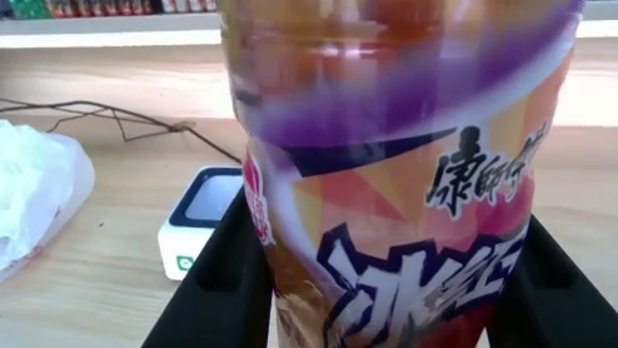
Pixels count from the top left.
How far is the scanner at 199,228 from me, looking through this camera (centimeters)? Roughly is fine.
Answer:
37 centimeters
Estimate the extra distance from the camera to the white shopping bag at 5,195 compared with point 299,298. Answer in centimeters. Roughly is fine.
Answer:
36 centimeters
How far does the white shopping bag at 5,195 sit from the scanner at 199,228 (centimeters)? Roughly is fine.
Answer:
23 centimeters
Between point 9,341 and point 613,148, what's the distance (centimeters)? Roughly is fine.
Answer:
72 centimeters
